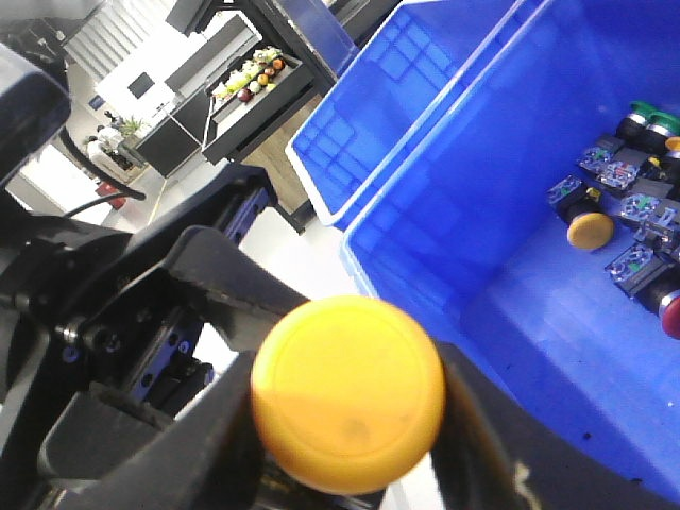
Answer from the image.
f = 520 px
In this picture, how far from the camera is the yellow button @ (349, 394)? Reply in plain English. 0.094 m, roughly.
Which one is deeper in the image, the surface at (341, 64) or the surface at (397, 296)? Reply in plain English. The surface at (341, 64) is further away.
So how far away from us is the surface at (94, 428) in this picture? Reply in plain English. Depth: 0.134 m.
How far away from the viewer does the surface at (533, 268) sit? Reply in plain English. 0.518 m, roughly.
